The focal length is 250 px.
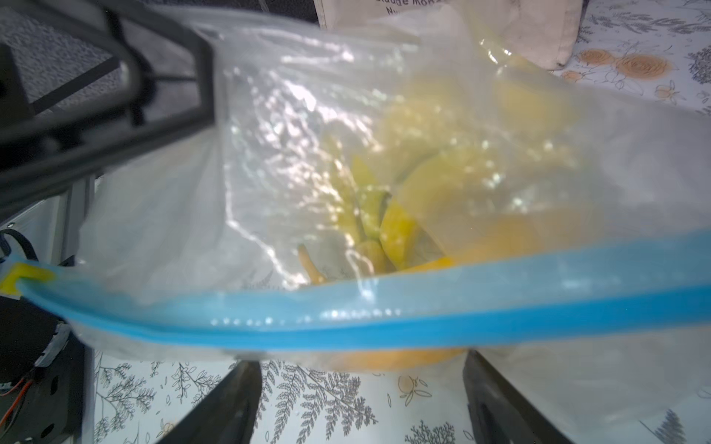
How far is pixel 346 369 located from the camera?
0.556 ft

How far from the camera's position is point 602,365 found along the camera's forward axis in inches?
5.66

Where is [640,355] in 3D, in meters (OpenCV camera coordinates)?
(0.162, 0.071, 0.142)

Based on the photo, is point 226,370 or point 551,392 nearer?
point 551,392

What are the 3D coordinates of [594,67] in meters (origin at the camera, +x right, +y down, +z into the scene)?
(0.249, -0.154, 0.262)

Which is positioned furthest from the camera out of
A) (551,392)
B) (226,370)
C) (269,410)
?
(226,370)

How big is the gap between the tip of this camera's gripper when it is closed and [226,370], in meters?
0.154

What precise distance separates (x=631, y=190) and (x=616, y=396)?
0.452ft

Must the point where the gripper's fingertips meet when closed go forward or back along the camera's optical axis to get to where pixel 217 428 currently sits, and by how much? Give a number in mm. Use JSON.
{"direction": "back", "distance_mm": 28}

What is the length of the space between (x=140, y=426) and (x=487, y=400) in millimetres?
253

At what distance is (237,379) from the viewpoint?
78 mm

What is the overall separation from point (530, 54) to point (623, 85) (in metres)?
0.094

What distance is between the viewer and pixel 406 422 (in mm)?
152

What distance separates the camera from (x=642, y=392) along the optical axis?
0.442ft

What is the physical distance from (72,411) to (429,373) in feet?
0.942

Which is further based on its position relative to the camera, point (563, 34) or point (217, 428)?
point (563, 34)

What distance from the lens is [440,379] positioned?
159 mm

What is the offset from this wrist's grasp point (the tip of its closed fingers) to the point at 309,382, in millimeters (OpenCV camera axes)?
(-35, 54, 81)

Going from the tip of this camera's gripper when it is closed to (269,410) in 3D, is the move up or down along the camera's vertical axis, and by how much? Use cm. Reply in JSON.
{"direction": "down", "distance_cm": 7.1}

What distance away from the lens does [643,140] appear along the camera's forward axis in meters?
0.207

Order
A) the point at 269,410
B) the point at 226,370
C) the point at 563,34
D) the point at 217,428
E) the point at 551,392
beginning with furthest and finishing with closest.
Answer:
the point at 563,34 > the point at 226,370 > the point at 269,410 > the point at 551,392 > the point at 217,428

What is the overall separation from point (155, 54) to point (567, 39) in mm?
369

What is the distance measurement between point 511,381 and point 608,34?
37.4 centimetres

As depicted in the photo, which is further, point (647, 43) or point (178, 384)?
point (647, 43)

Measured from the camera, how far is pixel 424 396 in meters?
0.156

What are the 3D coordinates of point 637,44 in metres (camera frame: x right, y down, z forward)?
(0.299, -0.180, 0.266)

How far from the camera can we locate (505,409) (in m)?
0.068
